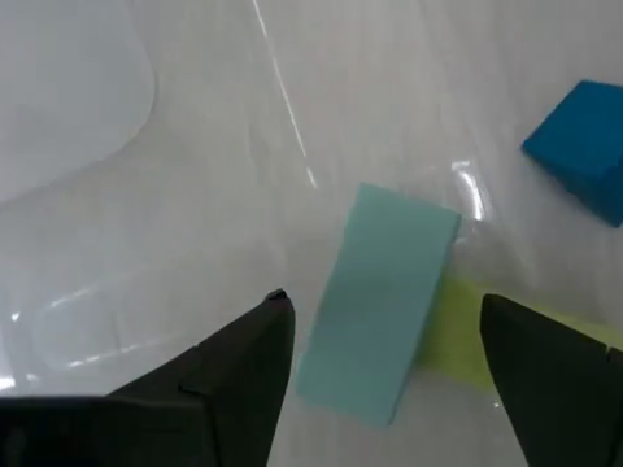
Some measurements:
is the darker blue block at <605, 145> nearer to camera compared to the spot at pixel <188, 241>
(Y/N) Y
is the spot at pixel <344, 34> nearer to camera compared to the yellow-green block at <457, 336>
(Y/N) N
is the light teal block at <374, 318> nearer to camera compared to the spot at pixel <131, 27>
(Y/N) Y
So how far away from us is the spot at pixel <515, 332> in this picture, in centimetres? 8.3 cm
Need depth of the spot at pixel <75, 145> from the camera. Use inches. 6.3 in
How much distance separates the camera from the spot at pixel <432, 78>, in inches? 5.3 in
